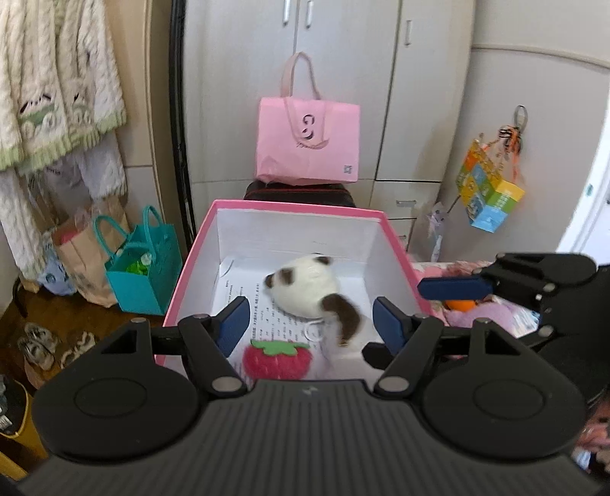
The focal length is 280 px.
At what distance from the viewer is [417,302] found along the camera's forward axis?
0.763 ft

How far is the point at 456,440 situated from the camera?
3.9cm

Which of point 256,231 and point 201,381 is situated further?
point 256,231

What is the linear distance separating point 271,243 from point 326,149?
56.9 cm

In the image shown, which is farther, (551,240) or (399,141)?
(399,141)

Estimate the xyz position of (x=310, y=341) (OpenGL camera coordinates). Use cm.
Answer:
(0.3, -10.6, -26.9)

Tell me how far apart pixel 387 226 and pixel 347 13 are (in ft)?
2.644

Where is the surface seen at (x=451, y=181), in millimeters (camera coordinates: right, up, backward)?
(621, 233, -1110)

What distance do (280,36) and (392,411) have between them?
37.23 inches

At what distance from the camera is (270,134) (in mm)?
809

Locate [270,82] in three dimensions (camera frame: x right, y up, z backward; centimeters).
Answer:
(-11.8, 48.5, -80.9)

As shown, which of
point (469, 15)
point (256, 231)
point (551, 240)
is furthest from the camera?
point (469, 15)

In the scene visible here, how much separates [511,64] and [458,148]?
0.447m

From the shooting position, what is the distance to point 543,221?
0.620 m

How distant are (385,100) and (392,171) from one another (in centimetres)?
29.4

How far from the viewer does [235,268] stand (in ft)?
1.213

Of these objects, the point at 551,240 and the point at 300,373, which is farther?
the point at 551,240

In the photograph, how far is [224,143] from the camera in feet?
2.933

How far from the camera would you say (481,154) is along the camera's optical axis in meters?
0.790

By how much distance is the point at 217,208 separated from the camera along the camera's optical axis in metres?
0.320

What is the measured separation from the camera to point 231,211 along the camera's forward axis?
32.4 cm

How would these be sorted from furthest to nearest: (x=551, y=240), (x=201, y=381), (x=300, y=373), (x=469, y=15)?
(x=469, y=15)
(x=551, y=240)
(x=300, y=373)
(x=201, y=381)

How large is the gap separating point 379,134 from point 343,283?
77.6 cm
